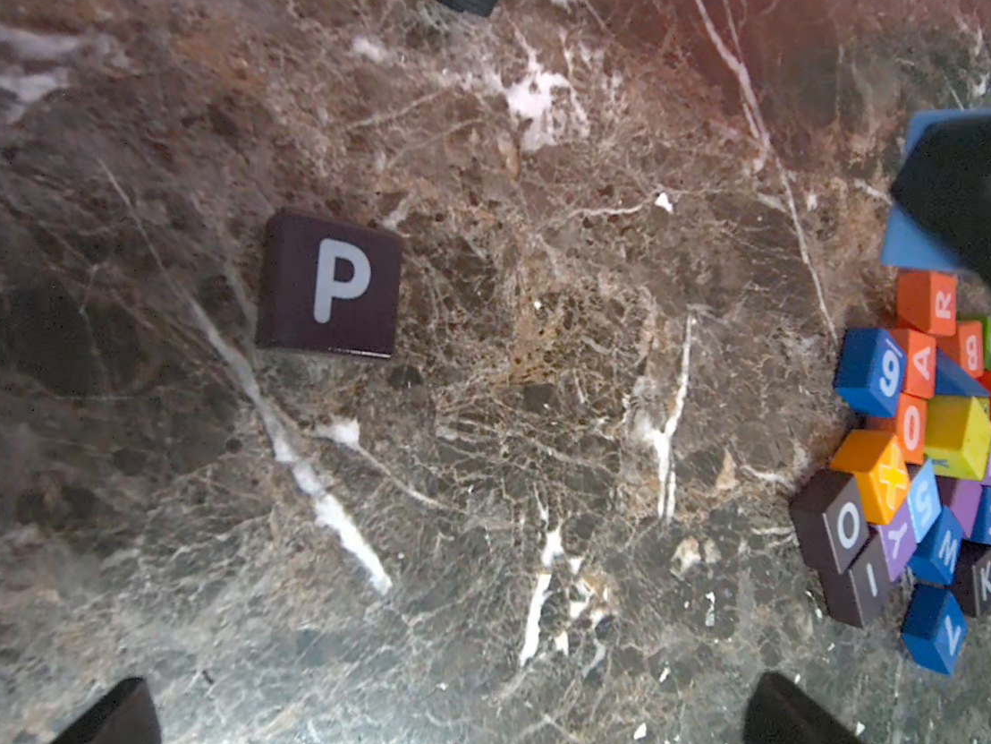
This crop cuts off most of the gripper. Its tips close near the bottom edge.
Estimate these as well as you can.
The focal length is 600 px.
forward distance from the jaw tips along the gripper's axis to the block at (920, 366):
201 millimeters
lateral correction for the block at (920, 366):
right
